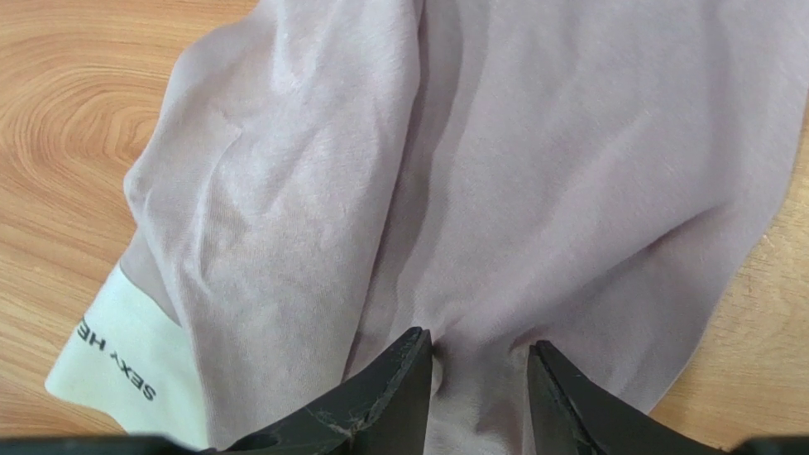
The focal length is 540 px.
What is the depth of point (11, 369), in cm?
24.4
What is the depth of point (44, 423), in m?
0.243
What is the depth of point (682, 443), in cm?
7.6
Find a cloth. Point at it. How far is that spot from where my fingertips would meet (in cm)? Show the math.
Where the fingertips would meet: pixel (482, 352), depth ≈ 14.9 cm
Cloth: pixel (485, 170), depth ≈ 14.5 cm
Ahead = object depth - fingertip depth = 14.5 - 14.9 = -0.4 cm
Right of the fingertips ≈ 0.1 cm
Down from the fingertips ≈ -5.0 cm
Straight-line distance = √(ahead² + right² + down²) = √((-0.4)² + 0.1² + (-5.0)²) = 5.0 cm
